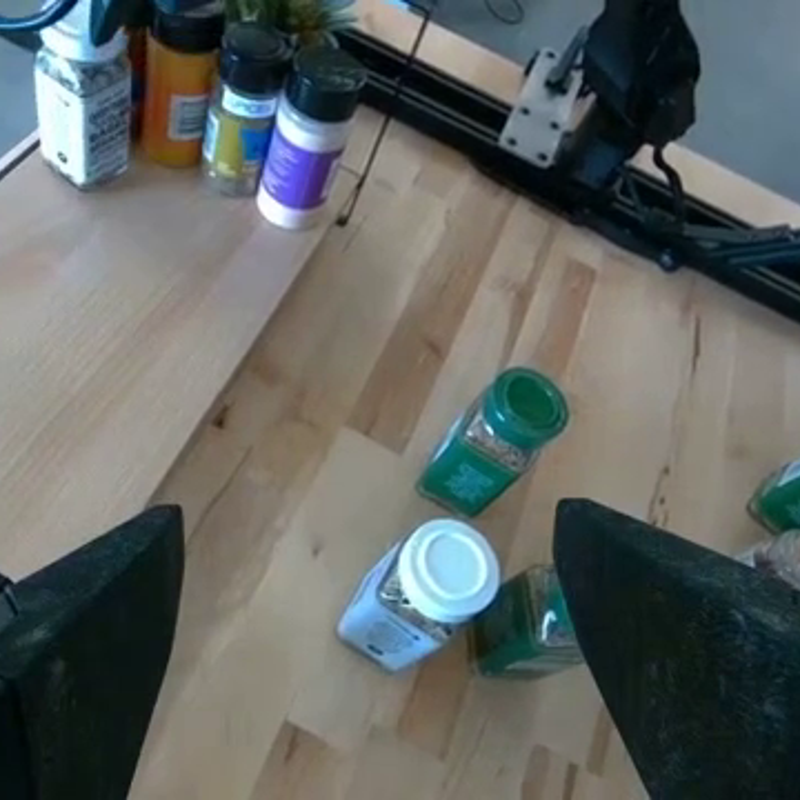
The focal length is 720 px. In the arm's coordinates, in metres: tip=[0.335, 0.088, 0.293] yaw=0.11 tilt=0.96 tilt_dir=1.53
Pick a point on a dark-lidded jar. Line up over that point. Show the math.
Dark-lidded jar: at (510, 423)
Where the gripper would land: (191, 779)
Error right in the picture ≈ 0.144 m
Error up in the picture ≈ 0.158 m
Picture right, in the arm's axes = (cos(yaw), sin(yaw)) = (cos(0.11), sin(0.11)) = (0.994, 0.110)
Picture up, in the arm's axes = (-sin(yaw), cos(yaw)) = (-0.110, 0.994)
Move = error right × picture right + error up × picture up = 0.144 × (0.994, 0.110) + 0.158 × (-0.110, 0.994) = (0.126, 0.173) m
New position = tip + move = (0.335, 0.088) + (0.126, 0.173) = (0.461, 0.261) m
Length of the move = √(0.126² + 0.173²) = 0.214 m
Already lined up (within 0.02 m)? 0.214 ≥ 0.02, so no
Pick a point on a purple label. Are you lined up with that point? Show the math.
Purple label: at (298, 174)
Where the gripper would land: (191, 779)
Error right in the picture ≈ 0.032 m
Error up in the picture ≈ 0.332 m
Picture right, in the arm's axes = (cos(yaw), sin(yaw)) = (cos(0.11), sin(0.11)) = (0.994, 0.110)
Picture up, in the arm's axes = (-sin(yaw), cos(yaw)) = (-0.110, 0.994)
Move = error right × picture right + error up × picture up = 0.032 × (0.994, 0.110) + 0.332 × (-0.110, 0.994) = (-0.005, 0.334) m
New position = tip + move = (0.335, 0.088) + (-0.005, 0.334) = (0.330, 0.422) m
Length of the move = √((-0.005)² + 0.334²) = 0.334 m
Lined up (within 0.02 m)? 0.334 ≥ 0.02, so no
